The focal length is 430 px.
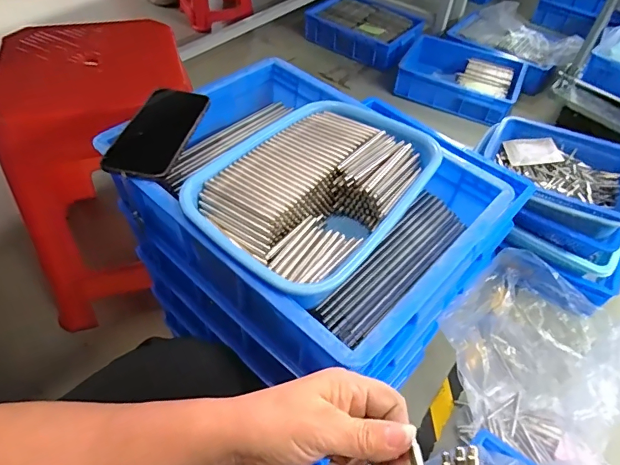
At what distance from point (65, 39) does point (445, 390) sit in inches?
37.53

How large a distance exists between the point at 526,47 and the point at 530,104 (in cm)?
21.4

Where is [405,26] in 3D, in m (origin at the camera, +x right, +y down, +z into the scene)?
(0.390, -0.838, 1.766)

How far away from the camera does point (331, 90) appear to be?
2.020 ft

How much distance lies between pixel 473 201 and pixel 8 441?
0.51 meters

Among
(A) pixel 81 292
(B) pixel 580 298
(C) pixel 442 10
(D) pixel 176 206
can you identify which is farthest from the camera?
(C) pixel 442 10

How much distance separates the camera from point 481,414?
80.9 centimetres

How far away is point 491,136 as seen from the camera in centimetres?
100.6

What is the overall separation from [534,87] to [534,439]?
1.28m

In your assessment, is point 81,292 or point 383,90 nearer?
point 81,292

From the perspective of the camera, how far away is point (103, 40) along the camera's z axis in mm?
758

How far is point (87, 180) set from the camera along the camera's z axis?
1.07 m

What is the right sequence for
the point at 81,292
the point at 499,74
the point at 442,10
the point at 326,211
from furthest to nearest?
the point at 442,10
the point at 499,74
the point at 81,292
the point at 326,211

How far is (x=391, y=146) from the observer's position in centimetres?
54.0

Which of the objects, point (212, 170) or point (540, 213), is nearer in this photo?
point (212, 170)

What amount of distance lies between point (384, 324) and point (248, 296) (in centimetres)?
15.5

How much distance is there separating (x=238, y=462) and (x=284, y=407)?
0.05 meters

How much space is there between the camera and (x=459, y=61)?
65.21 inches

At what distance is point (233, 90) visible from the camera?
0.63 meters

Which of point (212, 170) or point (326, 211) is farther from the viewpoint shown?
point (326, 211)

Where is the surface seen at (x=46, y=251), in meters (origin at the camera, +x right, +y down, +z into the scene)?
(-0.466, 0.034, 0.767)

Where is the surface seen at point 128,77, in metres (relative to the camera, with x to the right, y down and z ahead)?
(-0.320, -0.273, 0.766)

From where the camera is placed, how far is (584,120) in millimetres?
1449
